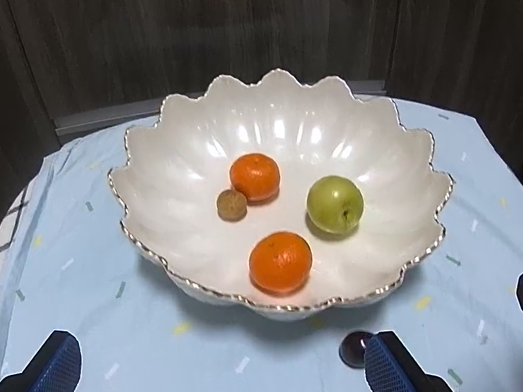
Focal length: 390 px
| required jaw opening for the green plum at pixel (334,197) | 4.8 cm |
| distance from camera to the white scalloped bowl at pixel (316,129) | 39.5 cm |
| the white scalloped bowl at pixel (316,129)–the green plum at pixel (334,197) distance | 12.3 cm |
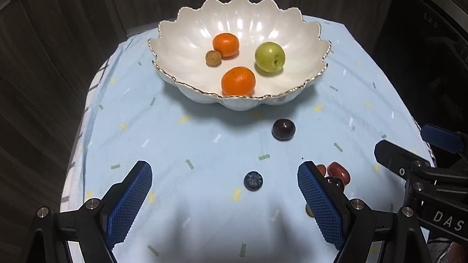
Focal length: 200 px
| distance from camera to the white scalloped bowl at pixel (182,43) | 34.7 cm |
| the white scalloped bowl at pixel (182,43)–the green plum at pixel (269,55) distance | 16.1 cm |
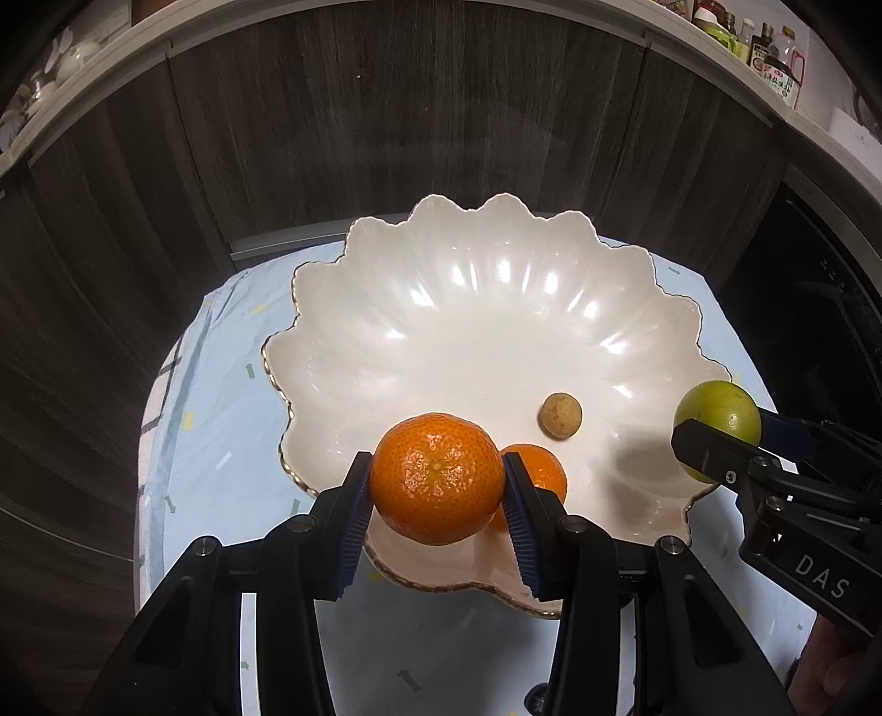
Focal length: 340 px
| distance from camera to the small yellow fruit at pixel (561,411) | 19.1 cm |
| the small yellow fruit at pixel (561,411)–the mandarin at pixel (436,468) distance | 12.0 cm |
